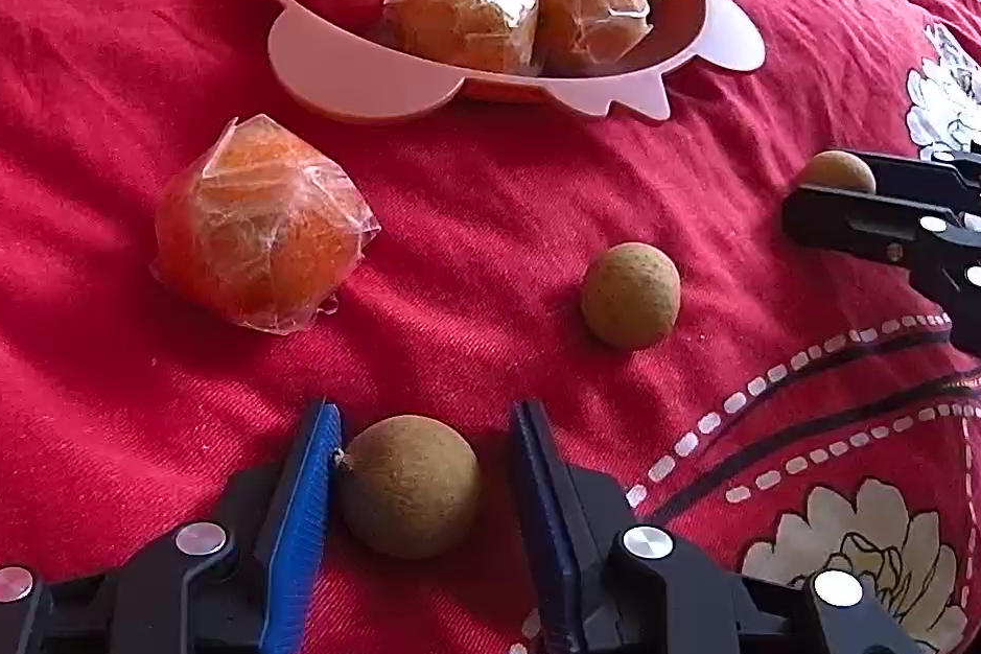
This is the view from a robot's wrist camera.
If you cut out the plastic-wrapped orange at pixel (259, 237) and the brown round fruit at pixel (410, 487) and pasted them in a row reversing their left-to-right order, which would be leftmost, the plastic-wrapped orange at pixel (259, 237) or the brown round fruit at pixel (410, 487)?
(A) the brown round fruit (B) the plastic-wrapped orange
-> A
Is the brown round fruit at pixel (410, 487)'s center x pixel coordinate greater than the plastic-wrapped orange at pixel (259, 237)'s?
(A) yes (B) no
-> A
